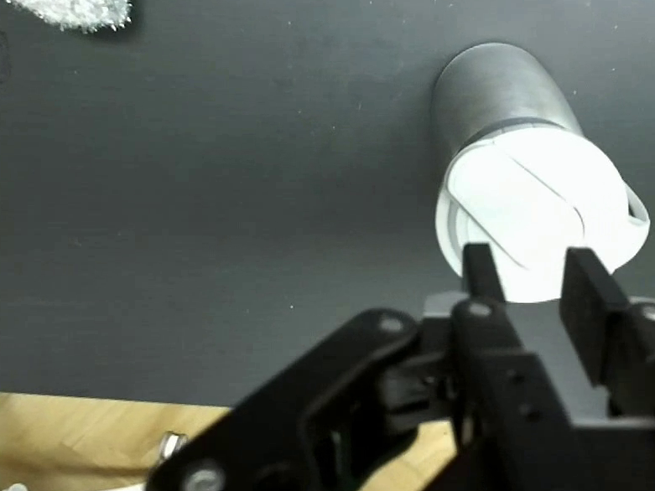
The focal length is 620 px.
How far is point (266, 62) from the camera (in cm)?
49.3
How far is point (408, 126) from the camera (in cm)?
51.2
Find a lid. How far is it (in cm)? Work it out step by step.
Position in the image: (538, 199)
Edge pixels: (444, 254), (618, 171)
Size in the image = √((618 − 444)² + (254 − 171)²) = 193 px
Real size ≈ 8.6 cm
Depth = focal length × real size / size in the image = 620 × 8.6 / 193 = 27.6 cm
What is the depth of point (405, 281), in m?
0.574
